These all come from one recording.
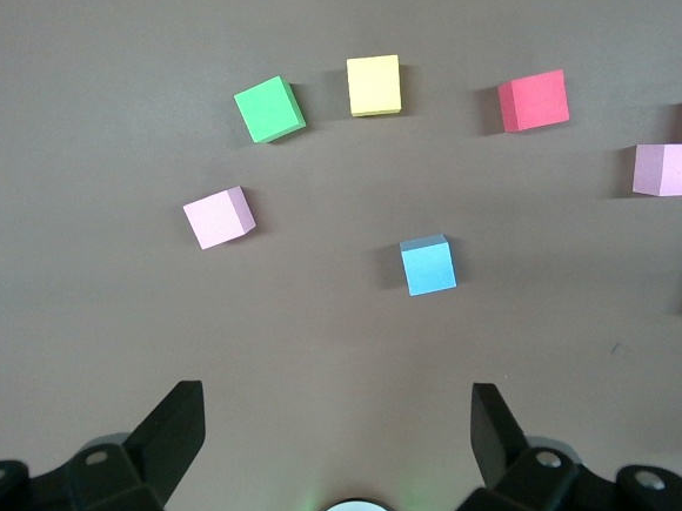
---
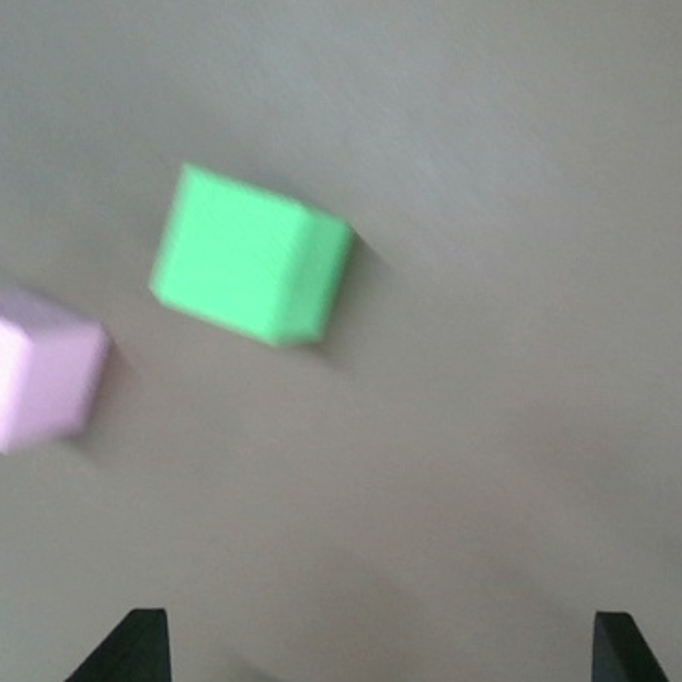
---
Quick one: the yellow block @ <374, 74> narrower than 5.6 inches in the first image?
Yes
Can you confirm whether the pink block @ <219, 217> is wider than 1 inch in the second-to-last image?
Yes
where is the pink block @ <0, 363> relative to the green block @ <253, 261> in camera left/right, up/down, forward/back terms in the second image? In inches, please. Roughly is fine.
Left: 5 inches, then down: 2 inches, then forward: 1 inch
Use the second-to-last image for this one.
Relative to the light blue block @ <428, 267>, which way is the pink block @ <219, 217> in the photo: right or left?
Left
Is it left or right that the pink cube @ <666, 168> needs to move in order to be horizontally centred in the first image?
Left
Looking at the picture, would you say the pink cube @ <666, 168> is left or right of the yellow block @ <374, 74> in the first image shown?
Right
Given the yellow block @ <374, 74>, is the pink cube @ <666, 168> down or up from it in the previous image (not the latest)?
Down
